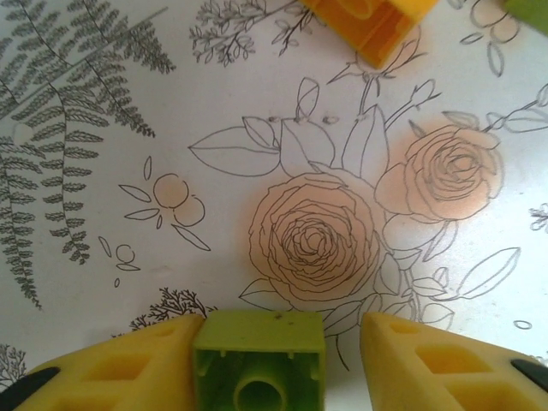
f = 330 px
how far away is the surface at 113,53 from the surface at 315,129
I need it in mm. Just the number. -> 61
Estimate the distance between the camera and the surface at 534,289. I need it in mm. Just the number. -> 92
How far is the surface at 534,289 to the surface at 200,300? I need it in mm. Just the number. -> 96
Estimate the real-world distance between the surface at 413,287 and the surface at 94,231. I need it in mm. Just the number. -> 96
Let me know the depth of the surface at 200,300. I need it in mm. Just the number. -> 101
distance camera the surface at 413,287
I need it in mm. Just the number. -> 95
